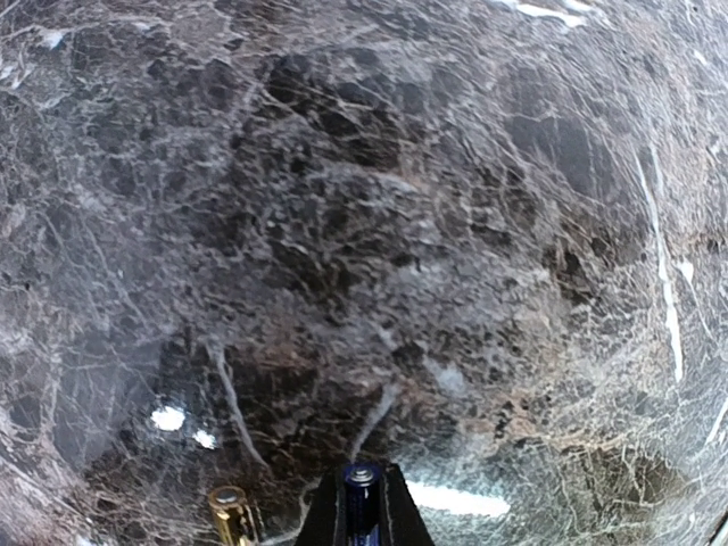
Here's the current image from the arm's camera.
range to the spot at [443, 234]:
93 mm.
range to the spot at [170, 287]:
87 mm.
depth to the spot at [25, 236]:
80 mm.
